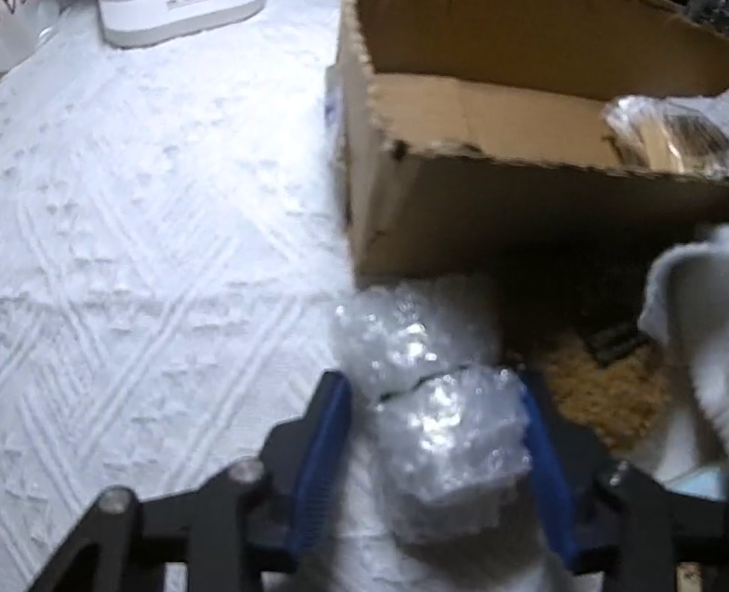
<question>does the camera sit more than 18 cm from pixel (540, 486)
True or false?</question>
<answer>false</answer>
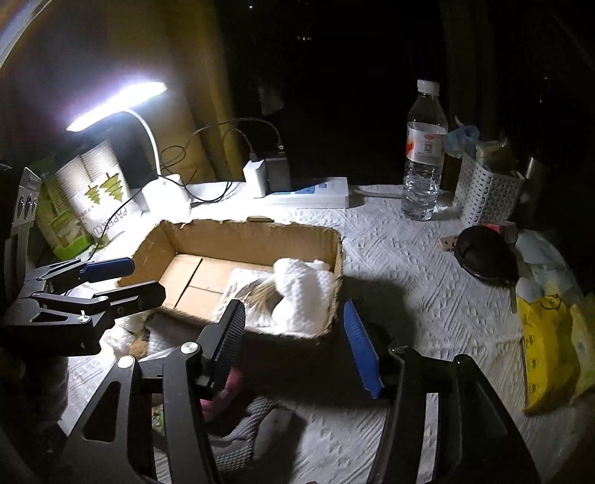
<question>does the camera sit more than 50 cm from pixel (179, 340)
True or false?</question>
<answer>false</answer>
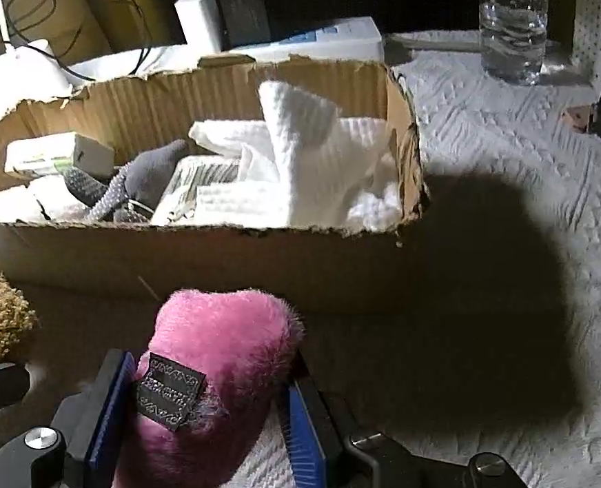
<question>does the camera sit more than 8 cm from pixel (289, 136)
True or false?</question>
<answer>true</answer>
